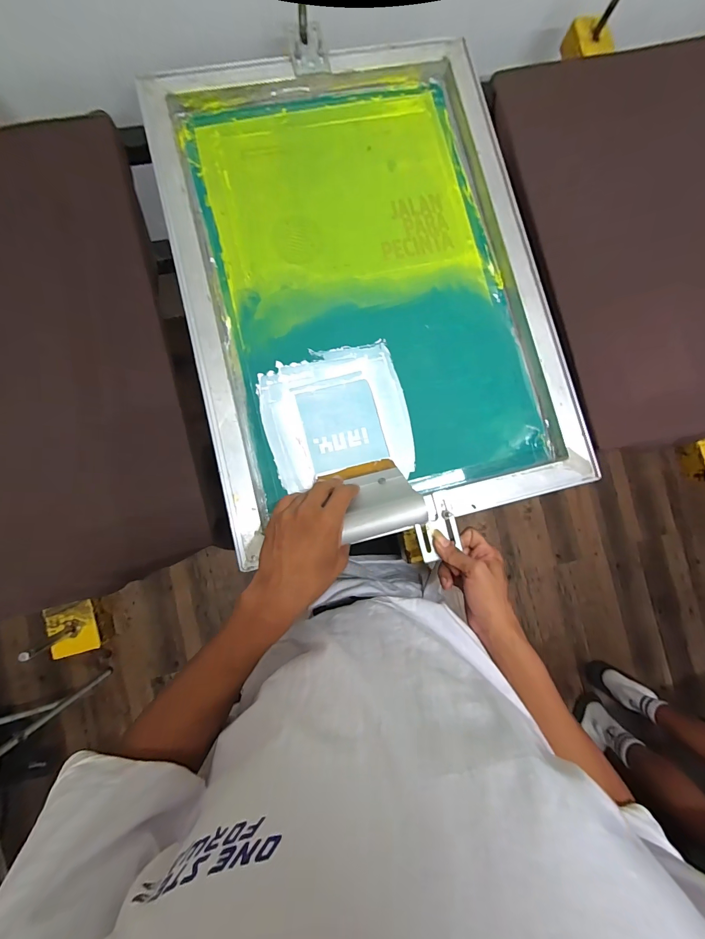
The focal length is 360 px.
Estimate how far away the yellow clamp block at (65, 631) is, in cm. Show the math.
Endpoints: (17, 656), (101, 636)
Actual size ≈ 10.6 cm
Apparent size = √((101 − 17)² + (656 − 636)²) = 86 px
Distance = focal length × actual size / apparent size = 360 × 10.6 / 86 = 44.4 cm
